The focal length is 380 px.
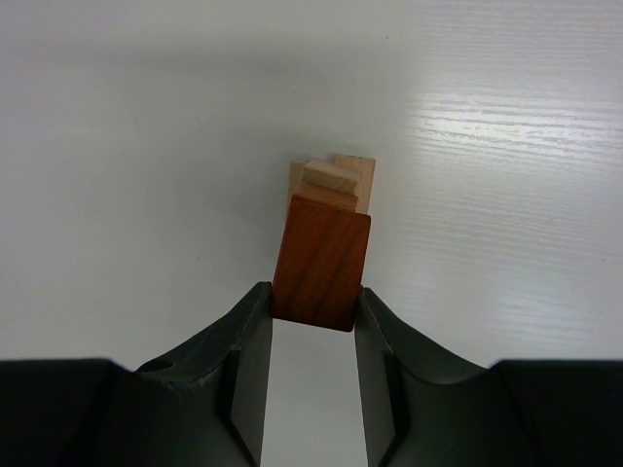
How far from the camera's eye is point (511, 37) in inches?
7.91

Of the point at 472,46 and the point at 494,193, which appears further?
the point at 494,193

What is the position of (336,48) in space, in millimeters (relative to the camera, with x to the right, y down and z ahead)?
(10, -108, 217)

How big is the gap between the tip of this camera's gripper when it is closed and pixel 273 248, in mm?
117

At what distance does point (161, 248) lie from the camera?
0.276 metres

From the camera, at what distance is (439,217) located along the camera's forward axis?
236 millimetres

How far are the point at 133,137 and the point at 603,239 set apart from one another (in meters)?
0.300

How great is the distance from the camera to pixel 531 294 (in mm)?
241

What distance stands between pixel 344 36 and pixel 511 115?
104 mm

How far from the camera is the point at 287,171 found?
0.796 feet

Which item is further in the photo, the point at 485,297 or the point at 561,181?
the point at 485,297

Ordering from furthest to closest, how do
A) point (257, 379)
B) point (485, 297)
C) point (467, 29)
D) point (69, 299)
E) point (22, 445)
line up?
point (69, 299) → point (485, 297) → point (467, 29) → point (257, 379) → point (22, 445)

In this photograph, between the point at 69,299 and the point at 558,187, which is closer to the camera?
the point at 558,187

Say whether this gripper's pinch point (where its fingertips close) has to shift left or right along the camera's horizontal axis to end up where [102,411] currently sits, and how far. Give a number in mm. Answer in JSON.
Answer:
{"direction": "left", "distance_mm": 18}

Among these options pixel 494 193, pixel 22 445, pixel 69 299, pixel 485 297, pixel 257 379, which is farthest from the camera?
pixel 69 299

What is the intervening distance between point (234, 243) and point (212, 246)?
1.6 cm

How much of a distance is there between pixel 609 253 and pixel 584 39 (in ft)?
0.397

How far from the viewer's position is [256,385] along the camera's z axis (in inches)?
4.04

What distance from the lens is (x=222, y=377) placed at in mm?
68

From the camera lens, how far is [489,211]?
0.754ft

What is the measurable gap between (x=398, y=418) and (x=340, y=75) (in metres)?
0.200

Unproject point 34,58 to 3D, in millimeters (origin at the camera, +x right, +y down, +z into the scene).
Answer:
(-186, -118, 248)

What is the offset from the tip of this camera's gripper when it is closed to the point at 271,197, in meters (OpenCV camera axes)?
(-0.028, -0.048, 0.101)

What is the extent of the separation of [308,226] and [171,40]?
0.172 m

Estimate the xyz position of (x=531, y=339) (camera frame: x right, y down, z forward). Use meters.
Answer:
(0.140, 0.066, 0.249)

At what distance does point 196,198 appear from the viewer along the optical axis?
25.9cm

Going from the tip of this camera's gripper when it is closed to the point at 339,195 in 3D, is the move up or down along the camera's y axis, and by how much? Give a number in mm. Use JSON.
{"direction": "up", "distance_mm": 42}
